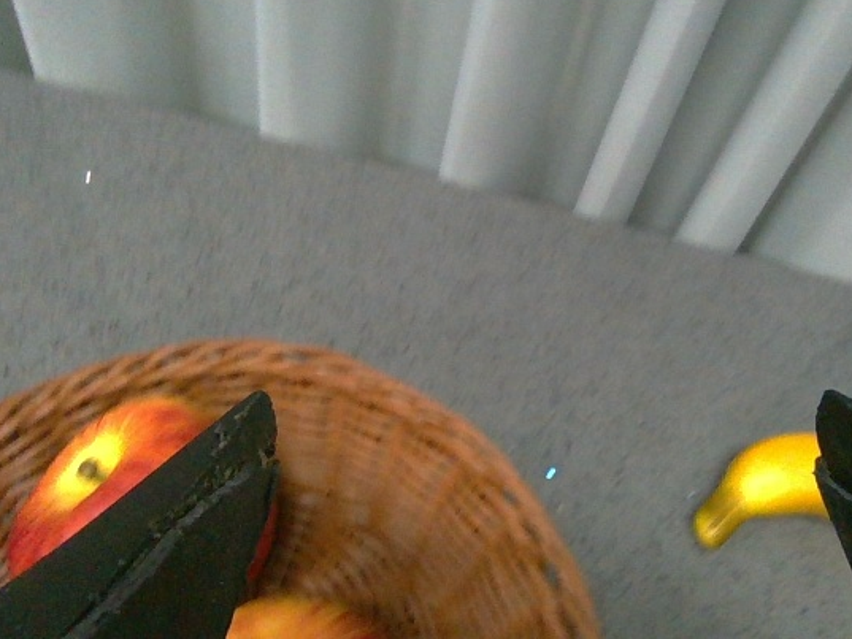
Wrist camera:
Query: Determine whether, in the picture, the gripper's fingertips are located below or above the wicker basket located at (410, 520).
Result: above
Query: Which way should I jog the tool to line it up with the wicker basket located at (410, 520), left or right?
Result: left
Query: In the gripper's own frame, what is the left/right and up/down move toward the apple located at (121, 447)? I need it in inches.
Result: left: 4.6, then down: 2.9
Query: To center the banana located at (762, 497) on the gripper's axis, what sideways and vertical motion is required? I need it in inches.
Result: right: 4.9, then down: 6.8
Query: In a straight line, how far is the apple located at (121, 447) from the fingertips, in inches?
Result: 6.0
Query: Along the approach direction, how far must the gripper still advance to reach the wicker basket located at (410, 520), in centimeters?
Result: 8.4
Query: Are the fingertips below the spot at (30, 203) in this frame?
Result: yes
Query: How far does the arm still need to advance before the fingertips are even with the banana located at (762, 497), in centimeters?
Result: 12.5
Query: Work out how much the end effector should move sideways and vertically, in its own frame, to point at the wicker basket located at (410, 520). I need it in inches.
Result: left: 1.4, then down: 5.3
